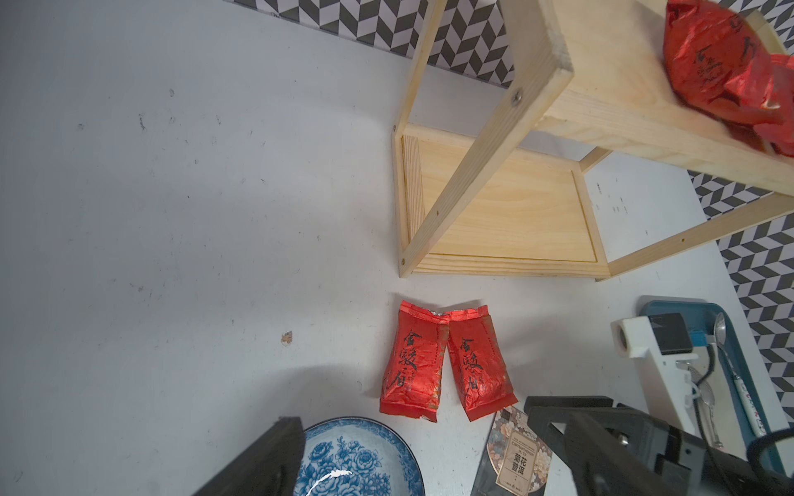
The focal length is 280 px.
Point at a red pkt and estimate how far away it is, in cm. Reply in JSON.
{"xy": [412, 377], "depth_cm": 25.4}
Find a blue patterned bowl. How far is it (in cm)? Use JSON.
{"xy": [354, 445], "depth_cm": 23.1}
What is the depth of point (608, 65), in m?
0.161
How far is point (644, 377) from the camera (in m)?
0.232
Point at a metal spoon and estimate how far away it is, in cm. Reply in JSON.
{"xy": [721, 329], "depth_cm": 45.8}
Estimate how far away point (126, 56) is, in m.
0.280
